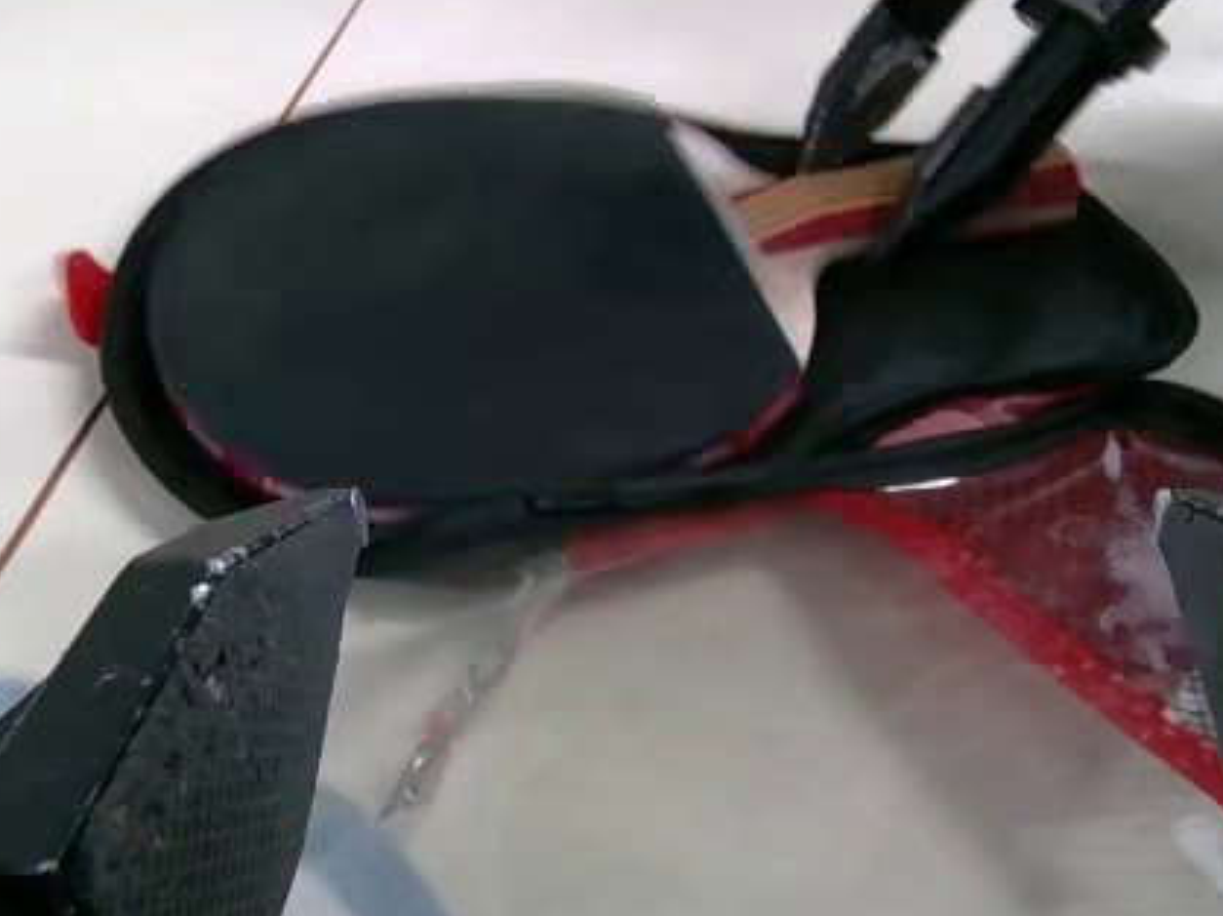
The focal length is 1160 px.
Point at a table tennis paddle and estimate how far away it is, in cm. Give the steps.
Pixel: (425, 299)
Edge pixels: (106, 304), (811, 304)
Size in pixels = 811 - 106 = 705 px
Physical size ≈ 17.8 cm
Depth = focal length · physical size / size in pixels = 1160 · 17.8 / 705 = 29.3 cm
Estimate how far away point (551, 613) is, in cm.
24.4
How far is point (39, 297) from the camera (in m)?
0.298
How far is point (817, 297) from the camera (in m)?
0.307
